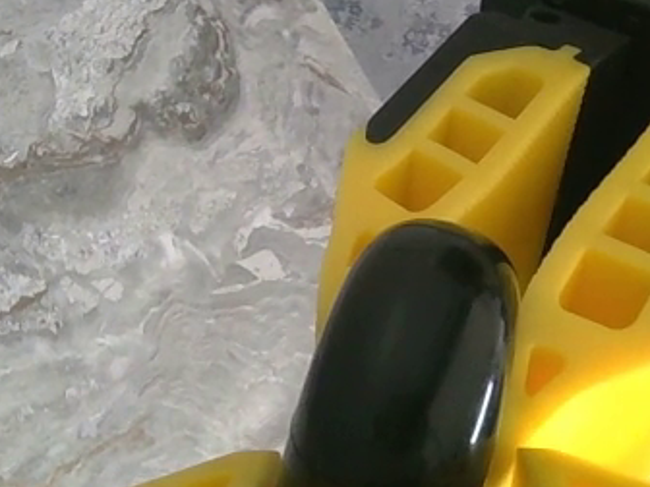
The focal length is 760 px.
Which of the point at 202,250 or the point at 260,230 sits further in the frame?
the point at 260,230

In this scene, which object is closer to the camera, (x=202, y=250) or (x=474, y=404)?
(x=474, y=404)

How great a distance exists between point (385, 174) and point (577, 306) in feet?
0.111

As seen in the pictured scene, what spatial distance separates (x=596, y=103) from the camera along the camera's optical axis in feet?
0.417

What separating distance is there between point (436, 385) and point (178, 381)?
1.104 feet

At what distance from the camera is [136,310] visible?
0.386 metres

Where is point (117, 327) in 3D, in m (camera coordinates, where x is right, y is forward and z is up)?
(-0.100, 0.375, -0.040)

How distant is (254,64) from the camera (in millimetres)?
520

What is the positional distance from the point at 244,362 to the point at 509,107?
1.066 ft

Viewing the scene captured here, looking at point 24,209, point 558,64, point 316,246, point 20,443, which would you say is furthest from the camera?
point 316,246

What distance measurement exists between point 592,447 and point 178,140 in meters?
0.377

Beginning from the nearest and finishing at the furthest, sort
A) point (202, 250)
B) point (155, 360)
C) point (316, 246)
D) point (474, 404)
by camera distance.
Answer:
point (474, 404) → point (155, 360) → point (202, 250) → point (316, 246)

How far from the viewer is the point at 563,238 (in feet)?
0.332

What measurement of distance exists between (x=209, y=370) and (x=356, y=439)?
34.8 centimetres

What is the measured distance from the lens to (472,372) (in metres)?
0.073

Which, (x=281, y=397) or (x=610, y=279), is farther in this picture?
(x=281, y=397)

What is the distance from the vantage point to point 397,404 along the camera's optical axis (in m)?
0.071

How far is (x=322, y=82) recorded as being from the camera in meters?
0.577

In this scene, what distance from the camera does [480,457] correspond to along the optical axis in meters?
0.075

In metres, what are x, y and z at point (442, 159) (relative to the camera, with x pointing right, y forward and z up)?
(0.018, 0.114, 0.013)

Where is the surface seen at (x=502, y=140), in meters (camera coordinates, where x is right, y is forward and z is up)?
(0.027, 0.114, 0.016)

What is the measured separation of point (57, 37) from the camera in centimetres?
40.0

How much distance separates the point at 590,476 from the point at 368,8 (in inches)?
24.79
